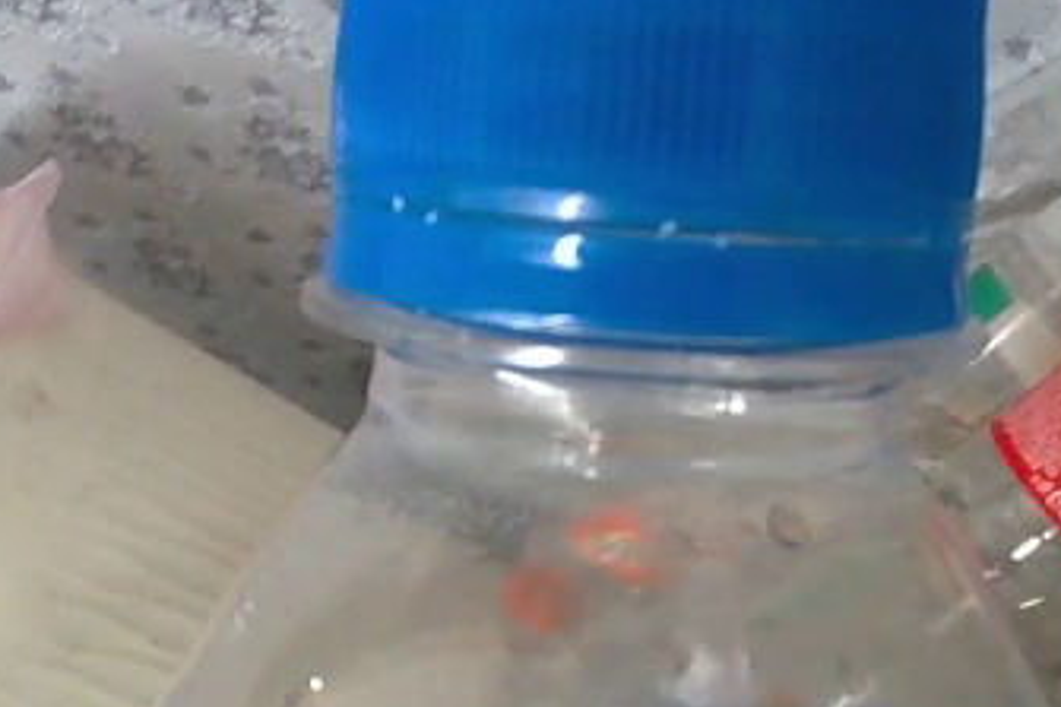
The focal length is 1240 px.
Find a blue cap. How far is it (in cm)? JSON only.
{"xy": [647, 109], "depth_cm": 7.5}
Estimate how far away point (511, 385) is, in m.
0.084
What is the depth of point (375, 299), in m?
0.086
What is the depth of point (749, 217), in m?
0.077
